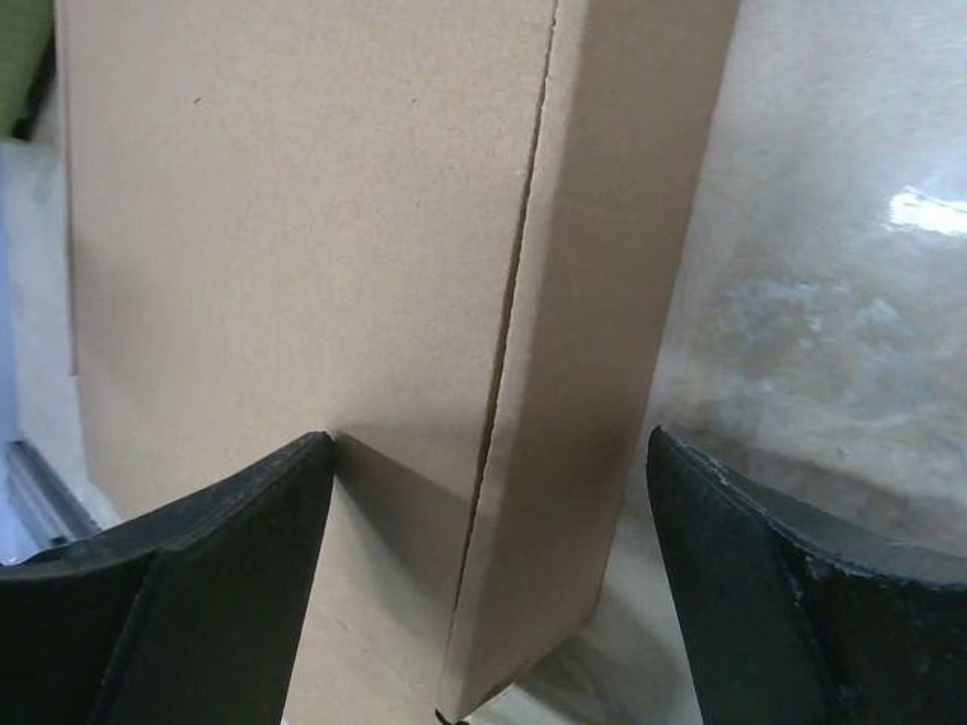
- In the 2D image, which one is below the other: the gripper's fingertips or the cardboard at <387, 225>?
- the gripper's fingertips
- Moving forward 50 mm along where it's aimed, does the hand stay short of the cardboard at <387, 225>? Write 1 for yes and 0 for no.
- 0
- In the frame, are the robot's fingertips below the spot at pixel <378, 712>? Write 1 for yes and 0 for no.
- 0
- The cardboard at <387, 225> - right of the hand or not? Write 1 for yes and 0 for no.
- 0
